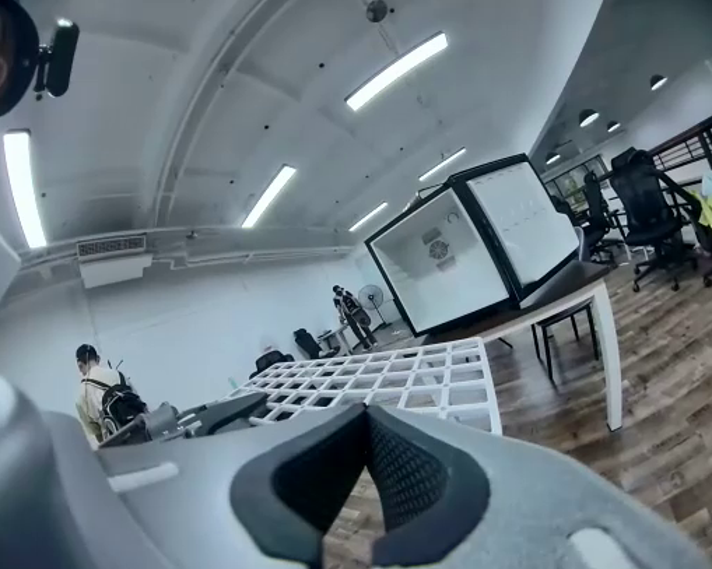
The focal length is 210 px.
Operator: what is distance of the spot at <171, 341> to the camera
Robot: The spot at <171, 341> has a depth from the camera of 248.0 centimetres.
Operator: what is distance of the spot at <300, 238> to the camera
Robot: The spot at <300, 238> has a depth from the camera of 484.3 centimetres.
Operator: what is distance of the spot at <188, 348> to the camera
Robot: The spot at <188, 348> has a depth from the camera of 261.6 centimetres.
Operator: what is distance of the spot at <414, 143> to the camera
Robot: The spot at <414, 143> has a depth from the camera of 408.9 centimetres.
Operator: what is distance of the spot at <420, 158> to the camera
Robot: The spot at <420, 158> has a depth from the camera of 454.3 centimetres.
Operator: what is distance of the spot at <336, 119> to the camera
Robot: The spot at <336, 119> has a depth from the camera of 279.4 centimetres.
